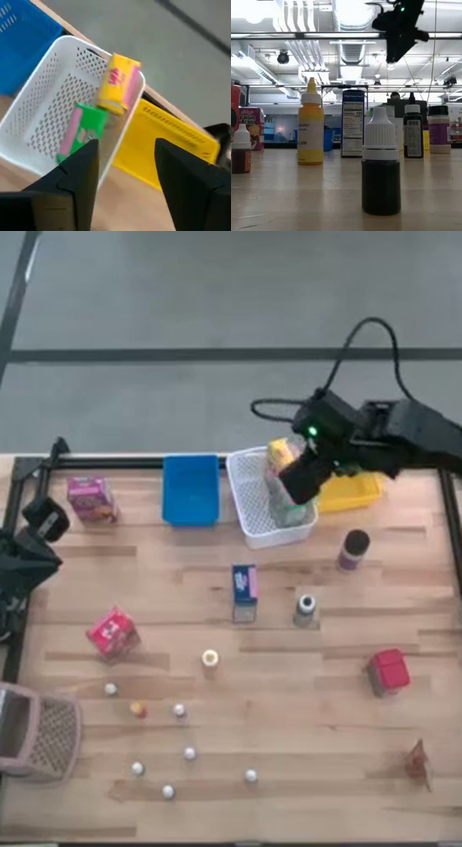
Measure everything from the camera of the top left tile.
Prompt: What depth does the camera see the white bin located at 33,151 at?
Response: 0.334 m

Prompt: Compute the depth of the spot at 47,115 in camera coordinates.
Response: 0.354 m

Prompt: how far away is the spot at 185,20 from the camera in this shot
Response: 1.440 m

